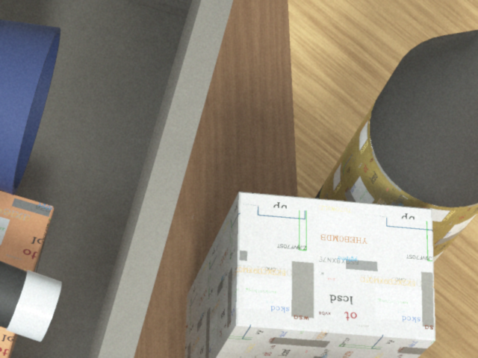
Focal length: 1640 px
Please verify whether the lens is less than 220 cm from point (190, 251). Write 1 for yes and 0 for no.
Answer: 1
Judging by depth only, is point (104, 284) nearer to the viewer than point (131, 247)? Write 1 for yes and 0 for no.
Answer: 0
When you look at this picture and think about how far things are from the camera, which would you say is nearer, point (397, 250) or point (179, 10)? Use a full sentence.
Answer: The nearer to the camera, of point (397, 250) and point (179, 10), is point (397, 250).
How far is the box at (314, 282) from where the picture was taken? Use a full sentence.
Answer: The camera is separated from the box at (314, 282) by 75.8 cm.
